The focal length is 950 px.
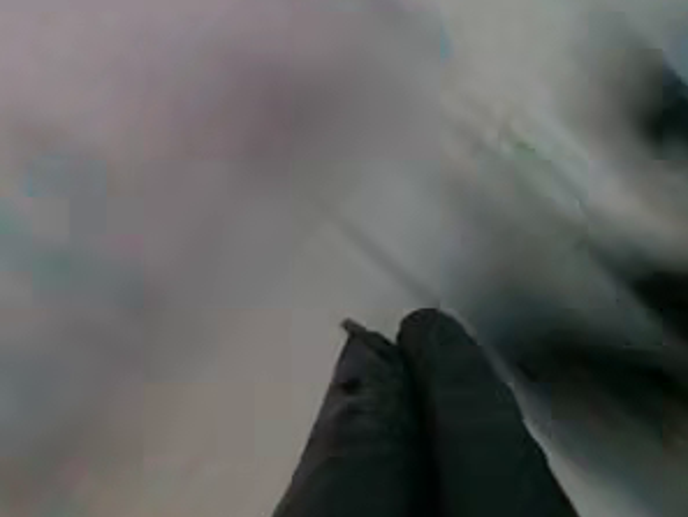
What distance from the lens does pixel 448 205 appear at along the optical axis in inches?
13.60

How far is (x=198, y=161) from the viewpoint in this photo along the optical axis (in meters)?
0.227

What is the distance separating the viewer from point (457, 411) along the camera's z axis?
0.079 m

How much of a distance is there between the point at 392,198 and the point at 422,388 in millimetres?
262

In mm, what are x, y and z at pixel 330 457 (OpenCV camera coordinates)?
(-1, 16, 77)

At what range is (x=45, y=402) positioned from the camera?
18.6cm

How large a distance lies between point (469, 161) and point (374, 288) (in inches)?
2.72

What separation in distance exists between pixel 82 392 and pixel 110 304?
0.020 meters

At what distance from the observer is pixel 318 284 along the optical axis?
322 mm

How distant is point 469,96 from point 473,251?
0.245 feet

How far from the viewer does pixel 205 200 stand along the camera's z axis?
9.03 inches

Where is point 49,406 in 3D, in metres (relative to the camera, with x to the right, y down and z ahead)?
(-0.059, 0.030, 0.187)

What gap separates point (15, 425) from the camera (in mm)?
179

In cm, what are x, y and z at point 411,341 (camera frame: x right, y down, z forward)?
(0.7, 0.8, 9.7)

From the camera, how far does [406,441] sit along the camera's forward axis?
7.9 centimetres

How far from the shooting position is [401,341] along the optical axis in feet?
0.329
